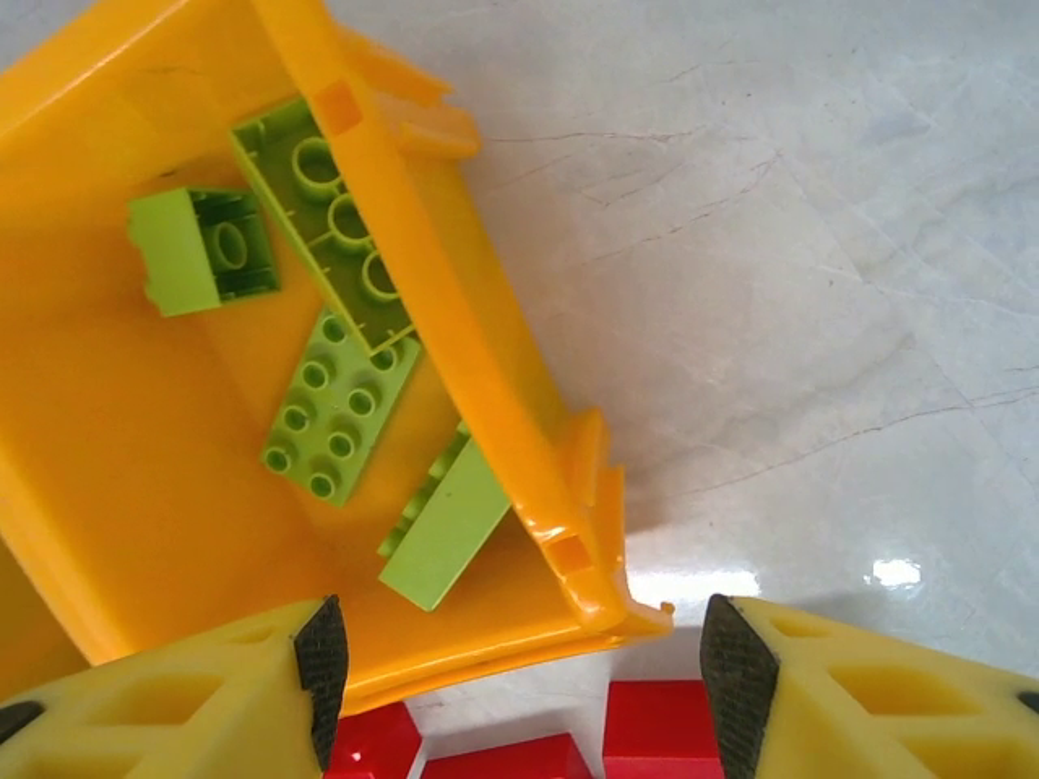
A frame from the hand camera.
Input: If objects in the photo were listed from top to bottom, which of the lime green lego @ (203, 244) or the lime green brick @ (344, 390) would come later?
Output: The lime green brick.
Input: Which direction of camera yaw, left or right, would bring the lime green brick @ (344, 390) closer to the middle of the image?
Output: Left.
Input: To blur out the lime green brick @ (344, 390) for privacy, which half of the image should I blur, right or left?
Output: Left.
